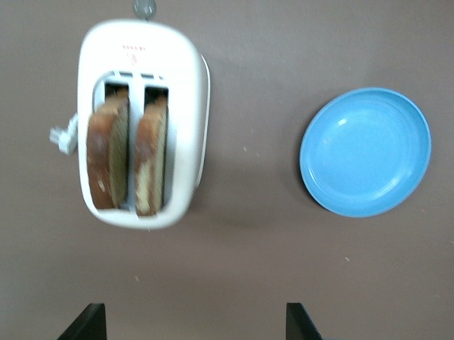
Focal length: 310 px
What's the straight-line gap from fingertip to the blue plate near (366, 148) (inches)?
16.5 inches.
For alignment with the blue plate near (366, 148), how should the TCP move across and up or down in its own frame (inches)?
9.6 inches right, 4.1 inches up.
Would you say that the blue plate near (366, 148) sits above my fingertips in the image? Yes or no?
Yes.
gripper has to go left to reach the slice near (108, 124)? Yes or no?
Yes.
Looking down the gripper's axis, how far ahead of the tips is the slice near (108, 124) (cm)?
10.9 centimetres.
